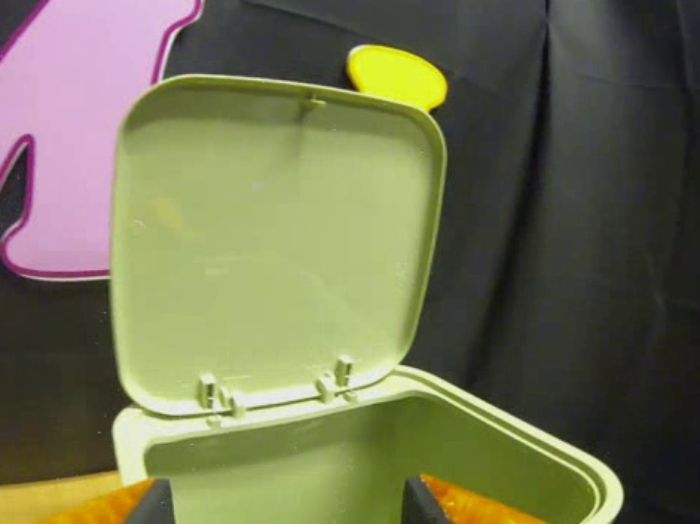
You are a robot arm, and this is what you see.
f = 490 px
How far from the camera would you say the point at (x=133, y=153) is (mm)?
182
The point at (x=629, y=143) — depth (mm)?
554
How far away from the viewer does the point at (x=23, y=214) sit (mm)?
311
